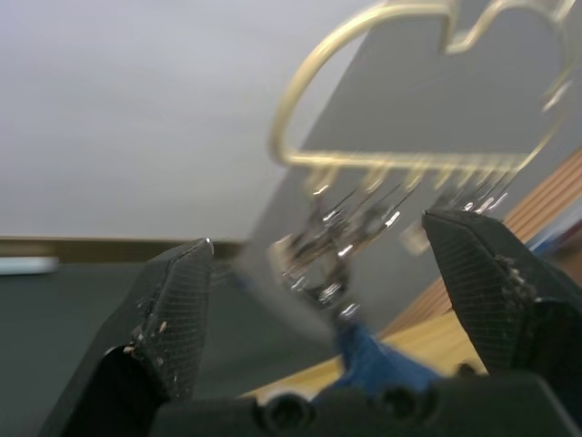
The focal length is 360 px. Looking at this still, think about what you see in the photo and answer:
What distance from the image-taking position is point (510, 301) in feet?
0.218

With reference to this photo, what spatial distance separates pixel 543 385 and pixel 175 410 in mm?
54

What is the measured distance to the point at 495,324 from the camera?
0.073 meters

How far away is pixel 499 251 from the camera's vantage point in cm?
7.2

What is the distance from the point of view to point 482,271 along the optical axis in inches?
2.95

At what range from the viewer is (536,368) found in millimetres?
65

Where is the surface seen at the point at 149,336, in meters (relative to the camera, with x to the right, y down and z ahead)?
(-0.025, 0.021, 0.064)

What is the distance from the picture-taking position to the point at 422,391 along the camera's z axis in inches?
2.16

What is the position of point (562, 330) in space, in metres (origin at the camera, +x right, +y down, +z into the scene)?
(0.046, 0.019, 0.060)

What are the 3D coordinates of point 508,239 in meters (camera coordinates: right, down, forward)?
(0.046, 0.005, 0.076)

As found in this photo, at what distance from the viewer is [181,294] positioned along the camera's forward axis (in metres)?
0.080

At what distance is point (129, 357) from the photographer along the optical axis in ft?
0.200

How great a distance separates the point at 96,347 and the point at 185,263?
3.0 centimetres

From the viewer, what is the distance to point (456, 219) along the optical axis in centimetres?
8.9
